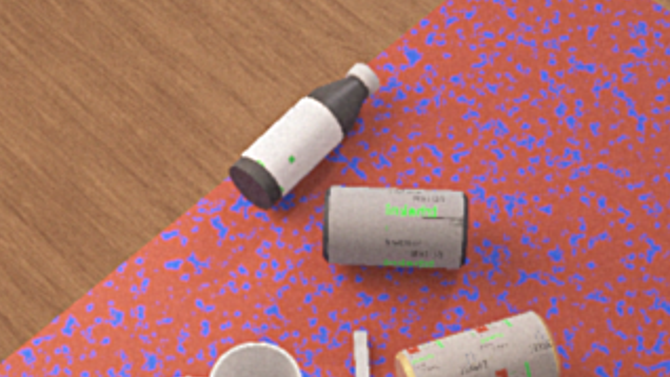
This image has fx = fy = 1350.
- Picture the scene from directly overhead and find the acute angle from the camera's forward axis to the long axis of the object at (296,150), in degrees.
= 43
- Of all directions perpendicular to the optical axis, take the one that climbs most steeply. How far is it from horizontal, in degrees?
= 32
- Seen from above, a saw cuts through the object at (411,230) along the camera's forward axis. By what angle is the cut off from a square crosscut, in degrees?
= 3
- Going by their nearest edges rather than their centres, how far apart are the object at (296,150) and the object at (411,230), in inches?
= 1.4
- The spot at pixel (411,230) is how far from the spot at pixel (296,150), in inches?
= 5.3
